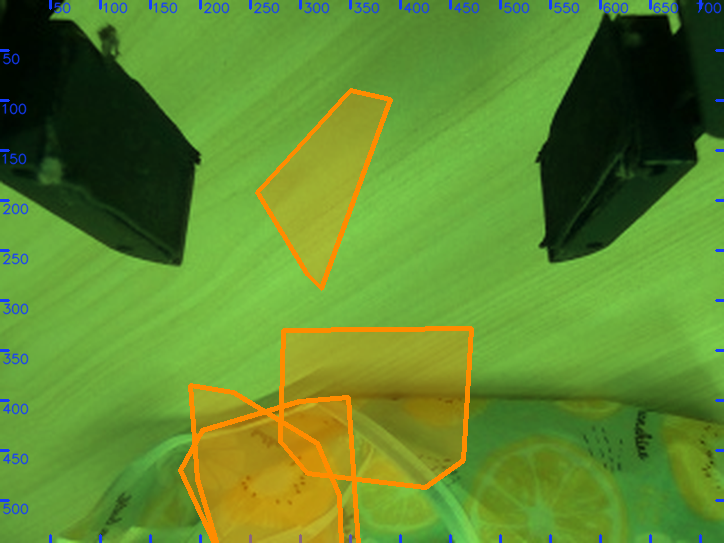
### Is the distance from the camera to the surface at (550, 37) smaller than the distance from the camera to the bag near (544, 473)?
yes

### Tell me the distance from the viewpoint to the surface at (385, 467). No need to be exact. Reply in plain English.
The distance from the camera to the surface at (385, 467) is 0.21 metres.

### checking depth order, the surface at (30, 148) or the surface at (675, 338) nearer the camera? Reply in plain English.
In this photo, of the surface at (30, 148) and the surface at (675, 338), the one closer to the camera is the surface at (30, 148).

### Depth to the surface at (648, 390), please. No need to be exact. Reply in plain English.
Relative to the camera, the surface at (648, 390) sits at a depth of 0.18 metres.

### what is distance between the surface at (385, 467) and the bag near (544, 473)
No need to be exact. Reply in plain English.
The real-world distance between the surface at (385, 467) and the bag near (544, 473) is approximately 0.07 metres.

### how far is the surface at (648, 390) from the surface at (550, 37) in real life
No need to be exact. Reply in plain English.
Taking depth into account, the surface at (550, 37) and the surface at (648, 390) are 0.14 metres apart.

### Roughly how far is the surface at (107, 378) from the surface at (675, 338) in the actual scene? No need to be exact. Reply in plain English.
Between the surface at (107, 378) and the surface at (675, 338), the distance is 0.21 metres.

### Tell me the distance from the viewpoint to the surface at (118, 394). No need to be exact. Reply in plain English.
From the lens, the surface at (118, 394) is about 0.20 metres away.

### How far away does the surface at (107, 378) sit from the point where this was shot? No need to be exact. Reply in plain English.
The surface at (107, 378) appears at a camera distance of 0.20 metres.

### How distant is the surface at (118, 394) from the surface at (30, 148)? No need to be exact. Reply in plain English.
The surface at (30, 148) and the surface at (118, 394) sit about 0.16 metres from each other.

